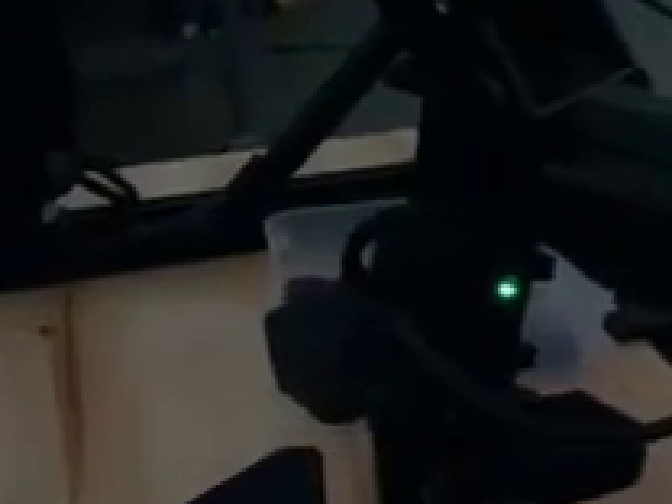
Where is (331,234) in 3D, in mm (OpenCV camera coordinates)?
(-1, -10, 654)

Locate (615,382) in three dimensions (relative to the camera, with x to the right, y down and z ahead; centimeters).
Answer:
(16.0, 7.5, 58.2)

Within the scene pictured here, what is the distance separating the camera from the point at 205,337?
659 millimetres

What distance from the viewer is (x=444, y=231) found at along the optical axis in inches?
16.08

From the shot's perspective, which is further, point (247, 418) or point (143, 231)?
point (143, 231)

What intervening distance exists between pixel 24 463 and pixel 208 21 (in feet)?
9.233

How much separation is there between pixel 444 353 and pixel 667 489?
0.568ft

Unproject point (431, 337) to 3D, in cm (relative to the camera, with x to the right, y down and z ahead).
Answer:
(3.8, 3.4, 40.9)

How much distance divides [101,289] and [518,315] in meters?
0.385

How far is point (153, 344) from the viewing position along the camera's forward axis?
660 mm

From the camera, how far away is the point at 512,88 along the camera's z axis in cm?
36.8

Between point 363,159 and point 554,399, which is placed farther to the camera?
point 363,159

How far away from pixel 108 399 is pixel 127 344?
5.8 cm

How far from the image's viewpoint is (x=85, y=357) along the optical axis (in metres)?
0.651

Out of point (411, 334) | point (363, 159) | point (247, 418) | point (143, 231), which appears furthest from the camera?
point (363, 159)

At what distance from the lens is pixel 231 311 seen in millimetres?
685

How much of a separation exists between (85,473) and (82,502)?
2.3cm

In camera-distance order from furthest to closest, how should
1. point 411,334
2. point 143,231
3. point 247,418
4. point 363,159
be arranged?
point 363,159 → point 143,231 → point 247,418 → point 411,334

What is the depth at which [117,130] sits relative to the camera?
9.636ft

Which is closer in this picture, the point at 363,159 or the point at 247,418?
the point at 247,418

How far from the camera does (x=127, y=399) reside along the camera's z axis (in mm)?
609

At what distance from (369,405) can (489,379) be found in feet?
0.159

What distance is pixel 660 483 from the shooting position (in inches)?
19.87
